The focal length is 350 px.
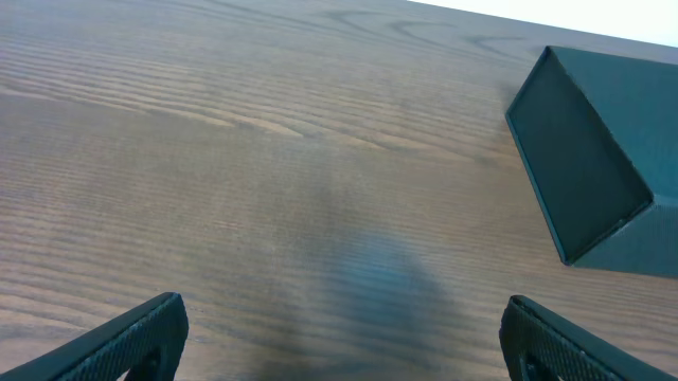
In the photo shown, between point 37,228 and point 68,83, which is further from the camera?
point 68,83

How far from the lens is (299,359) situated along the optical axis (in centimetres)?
19.1

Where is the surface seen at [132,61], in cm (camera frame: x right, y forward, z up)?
(-20.9, 34.1, 13.0)

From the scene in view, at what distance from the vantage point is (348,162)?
11.54 inches

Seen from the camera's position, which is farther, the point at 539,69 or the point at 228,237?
the point at 539,69

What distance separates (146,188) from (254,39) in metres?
0.234

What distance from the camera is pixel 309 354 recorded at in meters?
0.194

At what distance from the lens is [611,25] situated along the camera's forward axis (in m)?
0.560

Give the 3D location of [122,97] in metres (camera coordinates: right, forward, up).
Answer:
(-0.197, 0.306, 0.084)

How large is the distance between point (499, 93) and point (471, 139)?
0.104 metres

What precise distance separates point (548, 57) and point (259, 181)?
0.274 m

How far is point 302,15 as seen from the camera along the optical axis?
0.454 metres

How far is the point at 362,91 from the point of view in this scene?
0.362 metres

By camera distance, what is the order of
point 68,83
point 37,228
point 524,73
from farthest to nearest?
point 524,73 > point 68,83 > point 37,228

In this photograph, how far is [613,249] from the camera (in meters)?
0.230

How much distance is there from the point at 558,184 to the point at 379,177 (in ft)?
0.464

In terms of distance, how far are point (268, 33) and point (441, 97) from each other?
0.717 feet

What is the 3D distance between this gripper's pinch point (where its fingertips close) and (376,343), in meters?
0.123

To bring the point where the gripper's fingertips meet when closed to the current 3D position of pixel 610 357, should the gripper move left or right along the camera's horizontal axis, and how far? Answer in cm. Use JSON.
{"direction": "right", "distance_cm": 5.0}

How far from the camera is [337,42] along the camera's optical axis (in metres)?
0.419

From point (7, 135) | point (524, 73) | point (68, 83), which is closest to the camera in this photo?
point (7, 135)

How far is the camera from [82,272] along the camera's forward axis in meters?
0.205

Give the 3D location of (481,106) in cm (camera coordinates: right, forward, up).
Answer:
(15.3, 37.5, 9.3)

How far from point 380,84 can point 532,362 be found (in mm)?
333

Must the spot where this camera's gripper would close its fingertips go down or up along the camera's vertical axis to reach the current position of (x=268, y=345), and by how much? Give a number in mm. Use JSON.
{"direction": "down", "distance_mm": 54}

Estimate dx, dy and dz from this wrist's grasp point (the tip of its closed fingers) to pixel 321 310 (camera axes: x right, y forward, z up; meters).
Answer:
(-0.011, 0.115, -0.039)

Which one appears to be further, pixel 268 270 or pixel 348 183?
pixel 348 183
